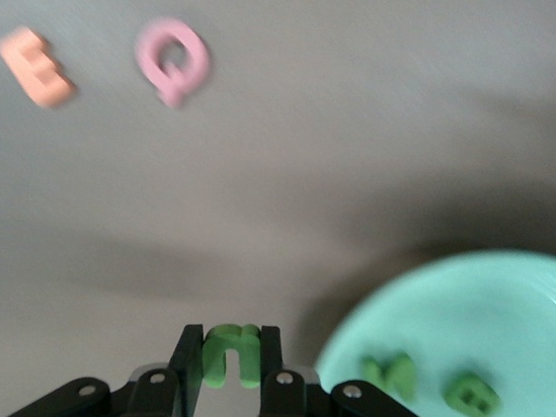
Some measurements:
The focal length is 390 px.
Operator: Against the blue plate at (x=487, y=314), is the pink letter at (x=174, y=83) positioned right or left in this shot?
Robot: left
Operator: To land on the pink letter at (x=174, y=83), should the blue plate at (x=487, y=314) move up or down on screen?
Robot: up
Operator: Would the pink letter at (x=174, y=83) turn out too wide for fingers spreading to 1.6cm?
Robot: yes
